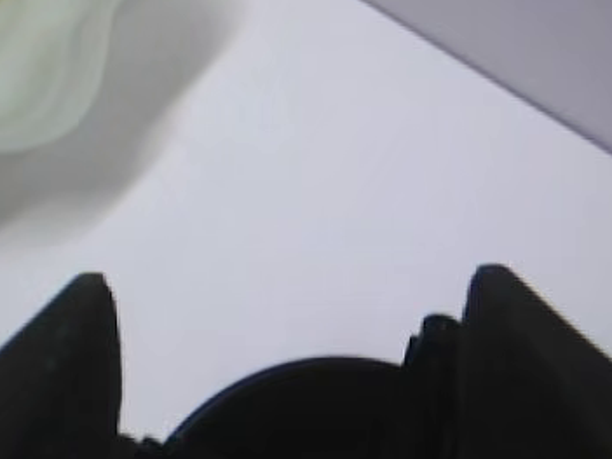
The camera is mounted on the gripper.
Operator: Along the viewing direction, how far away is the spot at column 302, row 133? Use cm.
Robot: 28.5
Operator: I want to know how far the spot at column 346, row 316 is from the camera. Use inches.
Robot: 10.4
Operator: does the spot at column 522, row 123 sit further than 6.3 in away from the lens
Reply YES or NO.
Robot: YES
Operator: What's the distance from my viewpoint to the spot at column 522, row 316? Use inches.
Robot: 4.0
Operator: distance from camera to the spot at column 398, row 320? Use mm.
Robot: 265
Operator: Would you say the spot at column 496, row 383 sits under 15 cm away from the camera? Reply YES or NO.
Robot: YES
